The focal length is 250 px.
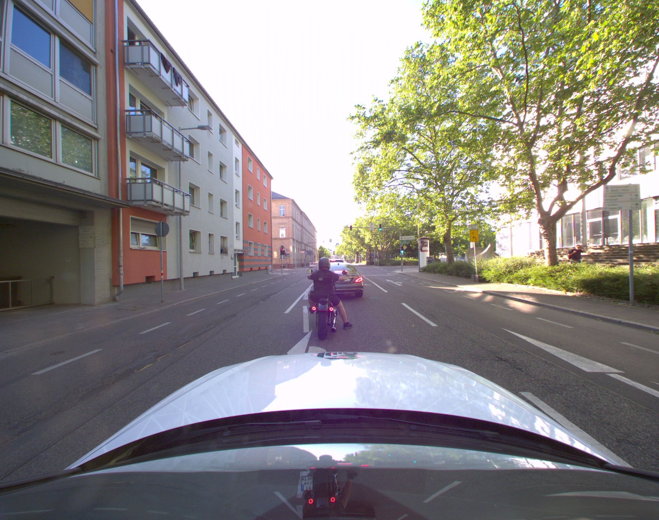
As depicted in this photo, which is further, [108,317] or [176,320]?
[108,317]

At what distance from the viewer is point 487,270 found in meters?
14.2

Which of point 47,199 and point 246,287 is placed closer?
point 47,199

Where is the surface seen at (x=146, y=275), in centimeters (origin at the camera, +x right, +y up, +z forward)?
(-834, -73, 1095)

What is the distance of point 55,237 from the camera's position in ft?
29.7

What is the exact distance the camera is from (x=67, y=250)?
907 centimetres

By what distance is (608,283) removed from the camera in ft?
26.4

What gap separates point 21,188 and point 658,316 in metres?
16.6

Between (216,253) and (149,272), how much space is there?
6327mm

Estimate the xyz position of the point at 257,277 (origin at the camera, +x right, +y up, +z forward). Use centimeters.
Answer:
(-705, -176, 2260)

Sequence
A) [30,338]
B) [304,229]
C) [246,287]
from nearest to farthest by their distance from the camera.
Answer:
[30,338]
[246,287]
[304,229]

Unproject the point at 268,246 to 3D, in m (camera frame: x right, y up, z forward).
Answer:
(-8.05, 1.45, 30.40)

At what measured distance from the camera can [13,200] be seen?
7.06 meters

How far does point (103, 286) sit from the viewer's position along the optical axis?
9098mm

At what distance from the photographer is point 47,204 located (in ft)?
25.9

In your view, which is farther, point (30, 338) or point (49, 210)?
point (49, 210)

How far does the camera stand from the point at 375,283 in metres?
15.5

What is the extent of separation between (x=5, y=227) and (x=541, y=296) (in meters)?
19.9

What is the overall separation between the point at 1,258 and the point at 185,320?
8684 mm

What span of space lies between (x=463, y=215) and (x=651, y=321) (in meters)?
16.1

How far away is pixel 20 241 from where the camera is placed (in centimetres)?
908

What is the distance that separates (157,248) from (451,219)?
20702 millimetres

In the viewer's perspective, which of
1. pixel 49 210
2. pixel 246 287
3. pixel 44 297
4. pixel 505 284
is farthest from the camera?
pixel 246 287
